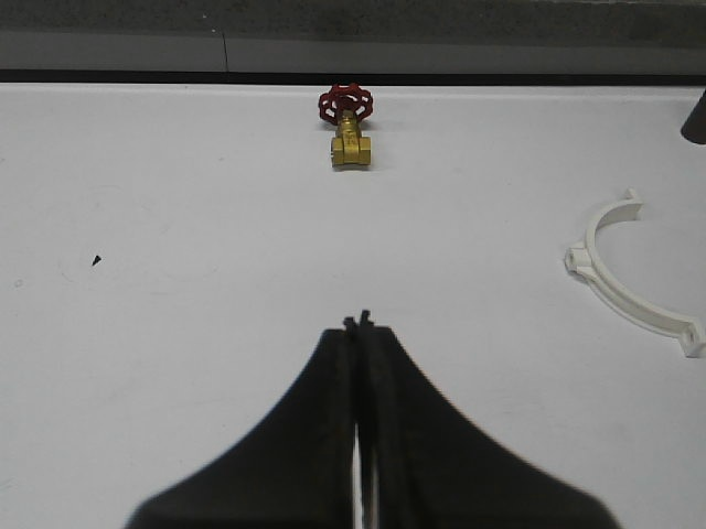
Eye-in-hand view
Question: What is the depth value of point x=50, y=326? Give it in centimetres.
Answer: 36.4

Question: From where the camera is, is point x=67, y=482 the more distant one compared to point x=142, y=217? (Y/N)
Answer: N.

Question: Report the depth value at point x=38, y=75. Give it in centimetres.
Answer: 54.5

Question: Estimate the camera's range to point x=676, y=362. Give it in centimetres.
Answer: 37.4

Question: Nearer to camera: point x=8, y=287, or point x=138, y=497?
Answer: point x=138, y=497

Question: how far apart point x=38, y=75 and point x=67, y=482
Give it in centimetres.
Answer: 41.6

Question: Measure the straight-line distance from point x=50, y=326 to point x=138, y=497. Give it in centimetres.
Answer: 13.5

